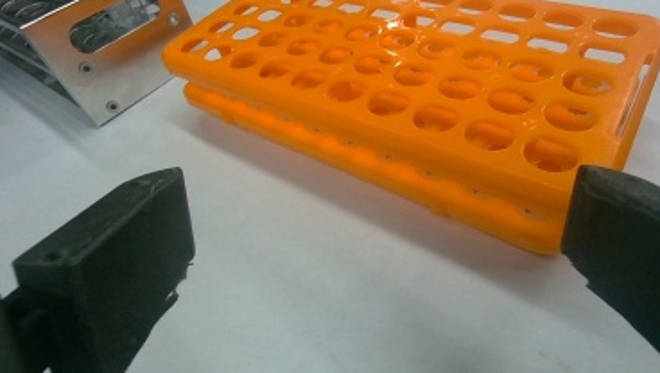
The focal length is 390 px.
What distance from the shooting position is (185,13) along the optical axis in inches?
11.67

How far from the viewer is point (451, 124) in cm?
15.5

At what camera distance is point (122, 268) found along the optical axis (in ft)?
0.225

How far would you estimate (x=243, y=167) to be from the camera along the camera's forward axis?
0.230 meters

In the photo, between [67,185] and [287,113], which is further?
[67,185]

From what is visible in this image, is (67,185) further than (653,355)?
Yes

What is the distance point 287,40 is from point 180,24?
12.6 cm

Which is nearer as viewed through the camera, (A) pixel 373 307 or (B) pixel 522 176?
(B) pixel 522 176

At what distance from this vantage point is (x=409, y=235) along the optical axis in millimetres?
180

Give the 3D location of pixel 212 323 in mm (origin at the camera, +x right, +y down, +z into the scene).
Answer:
(-50, 59, 170)

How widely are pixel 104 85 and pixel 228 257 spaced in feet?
0.552

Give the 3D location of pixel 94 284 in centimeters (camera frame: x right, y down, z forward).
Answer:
(-3.7, 1.5, 6.3)

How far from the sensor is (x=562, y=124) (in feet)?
0.476

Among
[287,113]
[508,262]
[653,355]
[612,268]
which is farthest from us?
[287,113]

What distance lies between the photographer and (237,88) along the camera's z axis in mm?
203

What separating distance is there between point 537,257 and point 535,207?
4.1 cm

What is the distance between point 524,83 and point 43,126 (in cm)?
32.3

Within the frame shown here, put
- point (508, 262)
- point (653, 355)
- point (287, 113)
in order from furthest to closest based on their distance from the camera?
point (287, 113) > point (508, 262) > point (653, 355)

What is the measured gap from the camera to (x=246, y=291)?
0.582 ft

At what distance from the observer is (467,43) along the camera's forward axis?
7.26 inches

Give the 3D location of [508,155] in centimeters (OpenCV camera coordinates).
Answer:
(6.4, -1.1, 13.7)

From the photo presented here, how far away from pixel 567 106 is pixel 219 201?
0.566ft

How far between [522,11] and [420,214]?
0.396 feet
